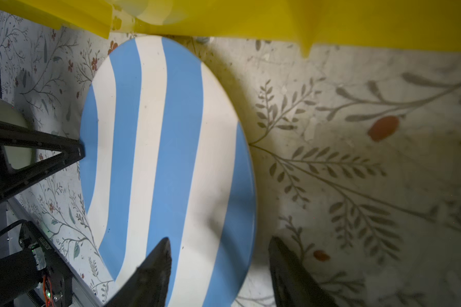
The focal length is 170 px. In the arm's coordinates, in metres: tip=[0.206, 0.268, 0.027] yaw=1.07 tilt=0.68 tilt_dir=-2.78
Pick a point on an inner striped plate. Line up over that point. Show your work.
Inner striped plate: pixel (167, 177)
Going straight down, the gripper lands at: (226, 241)
Offset right in the image: about -0.049 m
Offset up in the image: about 0.029 m
Image right, in the arm's axes = (cos(yaw), sin(yaw)) = (cos(1.07), sin(1.07)) = (0.480, 0.877)
Image up, in the arm's axes = (-sin(yaw), cos(yaw)) = (-0.877, 0.480)
Move = offset right * image right + offset up * image up = -0.049 * (0.480, 0.877) + 0.029 * (-0.877, 0.480) = (-0.049, -0.029) m
Goal = tip + move = (0.206, 0.268) + (-0.049, -0.029) = (0.157, 0.239) m
Length of the move = sqrt((-0.049)^2 + (-0.029)^2) = 0.057 m
Already lined up (within 0.02 m)? 0.057 >= 0.02, so no
